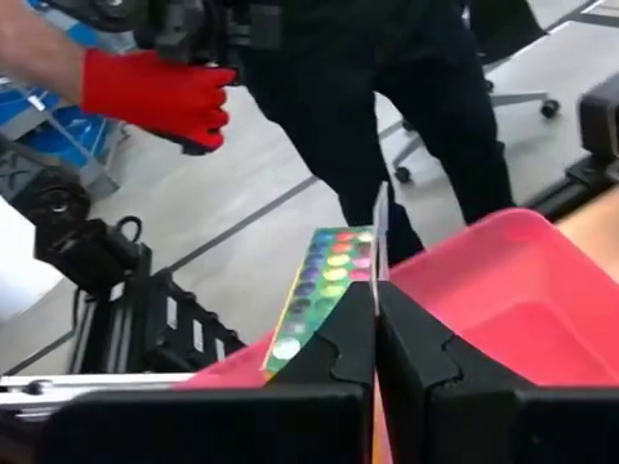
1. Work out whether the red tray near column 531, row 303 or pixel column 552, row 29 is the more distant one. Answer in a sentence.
Comparing pixel column 552, row 29 and the red tray near column 531, row 303, the more distant object is pixel column 552, row 29.
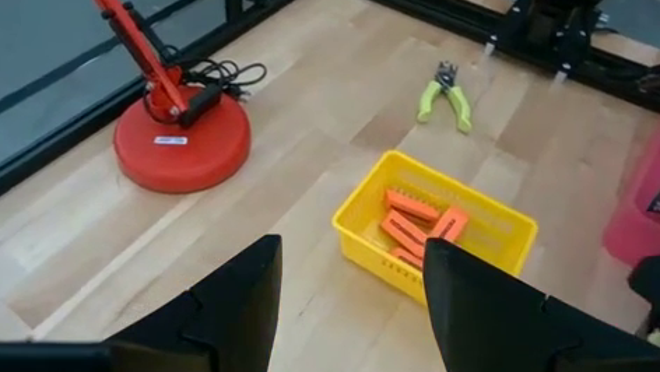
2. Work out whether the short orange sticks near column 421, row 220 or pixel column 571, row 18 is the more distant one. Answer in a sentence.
Comparing pixel column 571, row 18 and the short orange sticks near column 421, row 220, the more distant object is pixel column 571, row 18.
